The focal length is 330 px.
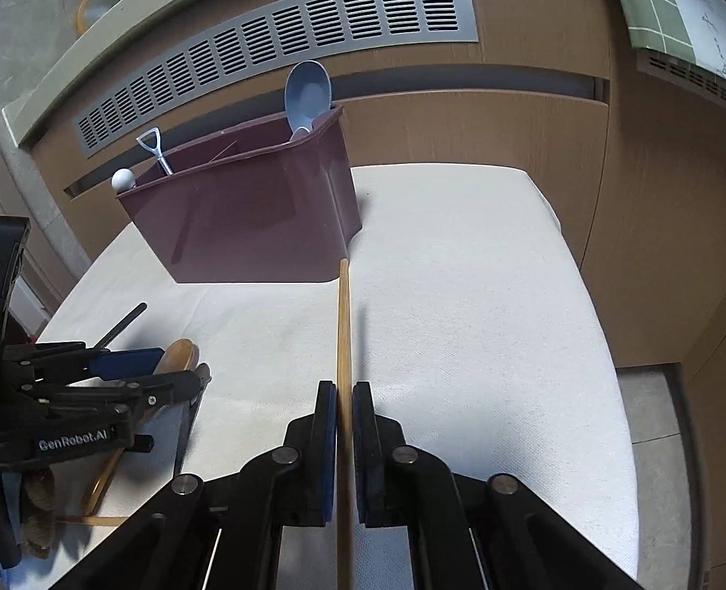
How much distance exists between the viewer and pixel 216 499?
6.0 cm

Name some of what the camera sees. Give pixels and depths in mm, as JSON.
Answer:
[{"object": "small metal shovel spoon", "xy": [155, 150], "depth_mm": 243}, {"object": "wooden chopstick", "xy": [342, 319], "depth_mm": 158}]

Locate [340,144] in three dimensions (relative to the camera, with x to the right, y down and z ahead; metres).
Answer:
(-0.015, -0.106, 0.211)

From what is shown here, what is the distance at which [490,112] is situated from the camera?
283mm

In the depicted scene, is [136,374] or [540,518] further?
[136,374]

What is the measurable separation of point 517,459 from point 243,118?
1.368 ft

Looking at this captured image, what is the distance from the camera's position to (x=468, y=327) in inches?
7.09

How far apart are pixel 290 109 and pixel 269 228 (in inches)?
3.55

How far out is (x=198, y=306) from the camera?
24.0 cm

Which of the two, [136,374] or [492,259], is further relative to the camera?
[492,259]

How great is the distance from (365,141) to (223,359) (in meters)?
0.271

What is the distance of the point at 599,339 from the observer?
0.154 m

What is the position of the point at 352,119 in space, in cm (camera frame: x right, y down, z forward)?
(-0.9, -19.1, 31.9)

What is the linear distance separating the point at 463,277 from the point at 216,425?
0.179 metres

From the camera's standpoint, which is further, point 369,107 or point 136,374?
point 369,107

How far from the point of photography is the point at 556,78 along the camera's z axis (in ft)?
0.790

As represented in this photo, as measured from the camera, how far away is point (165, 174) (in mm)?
255

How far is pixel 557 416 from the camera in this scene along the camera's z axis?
0.430ft
